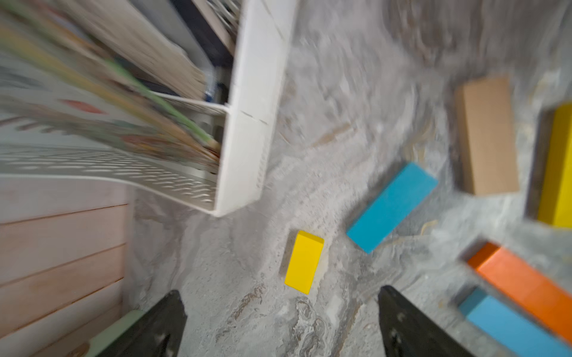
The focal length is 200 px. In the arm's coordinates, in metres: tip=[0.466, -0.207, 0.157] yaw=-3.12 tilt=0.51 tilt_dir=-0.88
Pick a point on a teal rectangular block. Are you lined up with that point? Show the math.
Teal rectangular block: at (412, 185)
Going straight down, the gripper lands at: (322, 220)
Error right in the picture ≈ 0.085 m
Error up in the picture ≈ 0.041 m
Picture right, in the arm's axes = (cos(yaw), sin(yaw)) = (cos(-3.12), sin(-3.12)) = (-1.000, -0.022)
Picture up, in the arm's axes = (-sin(yaw), cos(yaw)) = (0.022, -1.000)
Move = error right × picture right + error up × picture up = 0.085 × (-1.000, -0.022) + 0.041 × (0.022, -1.000) = (-0.084, -0.043) m
Goal = tip + move = (0.466, -0.207) + (-0.084, -0.043) = (0.382, -0.250) m
Distance to move = √((-0.084)² + (-0.043)²) = 0.094 m
Lined up (within 0.02 m)? 0.094 ≥ 0.02, so no
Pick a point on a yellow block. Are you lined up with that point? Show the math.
Yellow block: at (308, 244)
Going straight down, the gripper lands at: (322, 220)
Error right in the picture ≈ -0.011 m
Error up in the picture ≈ -0.023 m
Picture right, in the arm's axes = (cos(yaw), sin(yaw)) = (cos(-3.12), sin(-3.12)) = (-1.000, -0.022)
Picture up, in the arm's axes = (-sin(yaw), cos(yaw)) = (0.022, -1.000)
Move = error right × picture right + error up × picture up = -0.011 × (-1.000, -0.022) + (-0.023) × (0.022, -1.000) = (0.010, 0.023) m
Goal = tip + move = (0.466, -0.207) + (0.010, 0.023) = (0.476, -0.184) m
Distance to move = √(0.010² + 0.023²) = 0.025 m
Lined up (within 0.02 m)? 0.025 ≥ 0.02, so no
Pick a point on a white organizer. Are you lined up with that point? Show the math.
White organizer: at (235, 192)
Going straight down, the gripper lands at: (322, 220)
Error right in the picture ≈ -0.067 m
Error up in the picture ≈ 0.035 m
Picture right, in the arm's axes = (cos(yaw), sin(yaw)) = (cos(-3.12), sin(-3.12)) = (-1.000, -0.022)
Picture up, in the arm's axes = (-sin(yaw), cos(yaw)) = (0.022, -1.000)
Move = error right × picture right + error up × picture up = -0.067 × (-1.000, -0.022) + 0.035 × (0.022, -1.000) = (0.068, -0.034) m
Goal = tip + move = (0.466, -0.207) + (0.068, -0.034) = (0.534, -0.241) m
Distance to move = √(0.068² + (-0.034)²) = 0.076 m
Lined up (within 0.02 m)? 0.076 ≥ 0.02, so no
